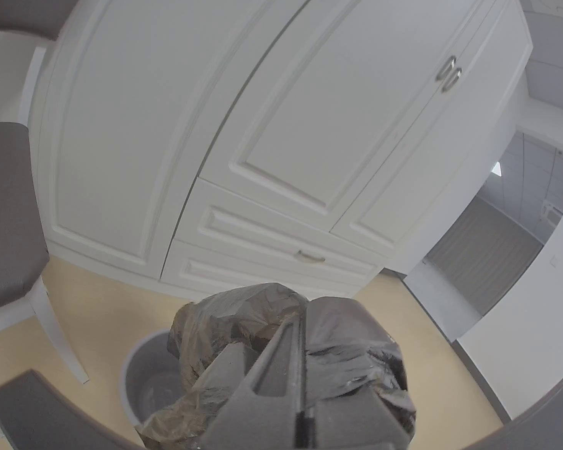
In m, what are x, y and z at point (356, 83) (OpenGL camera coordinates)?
(0.156, 0.309, -0.351)

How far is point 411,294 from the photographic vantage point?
195.0cm

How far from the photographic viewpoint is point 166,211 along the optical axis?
43.5 cm

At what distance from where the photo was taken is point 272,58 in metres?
0.299

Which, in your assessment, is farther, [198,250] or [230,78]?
[198,250]

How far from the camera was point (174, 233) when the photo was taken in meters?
0.474

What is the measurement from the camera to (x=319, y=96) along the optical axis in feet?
1.175

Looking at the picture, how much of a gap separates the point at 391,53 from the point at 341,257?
24.58 inches

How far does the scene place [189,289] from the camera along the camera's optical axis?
0.606 m

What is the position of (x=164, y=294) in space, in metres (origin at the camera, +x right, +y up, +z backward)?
(-0.394, -0.232, -0.598)

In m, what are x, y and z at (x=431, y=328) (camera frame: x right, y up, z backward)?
(1.446, -1.044, -1.490)

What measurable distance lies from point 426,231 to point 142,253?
2159mm

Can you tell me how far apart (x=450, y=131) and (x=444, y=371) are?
1.681 meters

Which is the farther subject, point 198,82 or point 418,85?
point 418,85

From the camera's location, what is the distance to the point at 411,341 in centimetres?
114.1

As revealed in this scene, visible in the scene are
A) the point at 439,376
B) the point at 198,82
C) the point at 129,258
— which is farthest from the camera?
the point at 439,376

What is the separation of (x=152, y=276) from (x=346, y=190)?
61.9 cm

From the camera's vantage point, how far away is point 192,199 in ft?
1.420

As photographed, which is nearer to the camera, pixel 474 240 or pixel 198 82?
pixel 198 82

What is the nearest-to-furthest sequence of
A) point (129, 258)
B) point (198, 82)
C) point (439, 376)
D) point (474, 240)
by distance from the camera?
point (198, 82) < point (129, 258) < point (439, 376) < point (474, 240)

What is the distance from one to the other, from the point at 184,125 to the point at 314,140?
10.78 inches

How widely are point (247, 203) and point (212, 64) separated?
302mm

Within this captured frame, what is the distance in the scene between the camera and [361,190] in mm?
529
